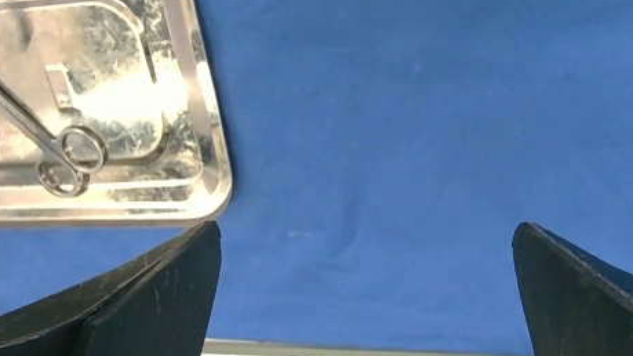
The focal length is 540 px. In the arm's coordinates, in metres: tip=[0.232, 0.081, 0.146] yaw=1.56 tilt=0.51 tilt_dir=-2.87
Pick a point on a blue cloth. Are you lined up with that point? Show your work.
Blue cloth: at (465, 29)
Going straight down, the gripper lands at: (408, 106)
Gap right in the picture ≈ 0.026 m
Gap up in the picture ≈ 0.038 m
Picture right, in the arm's axes = (cos(yaw), sin(yaw)) = (cos(1.56), sin(1.56)) = (0.011, 1.000)
Picture up, in the arm's axes = (-sin(yaw), cos(yaw)) = (-1.000, 0.011)
Move = gap right × picture right + gap up × picture up = 0.026 × (0.011, 1.000) + 0.038 × (-1.000, 0.011) = (-0.038, 0.026) m
Target = tip + move = (0.232, 0.081) + (-0.038, 0.026) = (0.194, 0.107) m
Distance to move = √((-0.038)² + 0.026²) = 0.046 m
Lined up (within 0.02 m)? 0.046 ≥ 0.02, so no
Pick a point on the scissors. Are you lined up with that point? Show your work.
Scissors: at (73, 153)
Going straight down, the gripper lands at: (408, 106)
Gap right in the picture ≈ -0.193 m
Gap up in the picture ≈ -0.037 m
Picture right, in the arm's axes = (cos(yaw), sin(yaw)) = (cos(1.56), sin(1.56)) = (0.011, 1.000)
Picture up, in the arm's axes = (-sin(yaw), cos(yaw)) = (-1.000, 0.011)
Move = gap right × picture right + gap up × picture up = -0.193 × (0.011, 1.000) + (-0.037) × (-1.000, 0.011) = (0.035, -0.193) m
Target = tip + move = (0.232, 0.081) + (0.035, -0.193) = (0.267, -0.112) m
Distance to move = √(0.035² + (-0.193)²) = 0.196 m
Lined up (within 0.02 m)? 0.196 ≥ 0.02, so no
